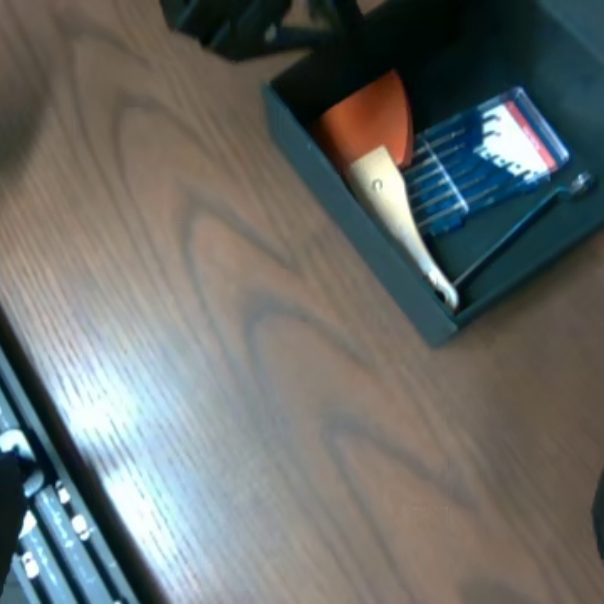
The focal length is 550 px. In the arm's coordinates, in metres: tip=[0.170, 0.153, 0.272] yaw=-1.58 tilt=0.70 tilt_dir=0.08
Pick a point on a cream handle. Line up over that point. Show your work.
Cream handle: pixel (374, 177)
Where the gripper would land: (308, 462)
Offset right in the image ~ 0.046 m
Offset up in the image ~ 0.188 m
Image right, in the arm's axes = (cos(yaw), sin(yaw)) = (cos(-1.58), sin(-1.58)) = (-0.009, -1.000)
Image up, in the arm's axes = (-sin(yaw), cos(yaw)) = (1.000, -0.009)
Move = offset right * image right + offset up * image up = 0.046 * (-0.009, -1.000) + 0.188 * (1.000, -0.009) = (0.188, -0.048) m
Goal = tip + move = (0.170, 0.153) + (0.188, -0.048) = (0.358, 0.105) m
Length of the move = sqrt(0.188**2 + (-0.048)**2) = 0.194 m
Lined up before the move (within 0.02 m)? 0.194 >= 0.02, so no
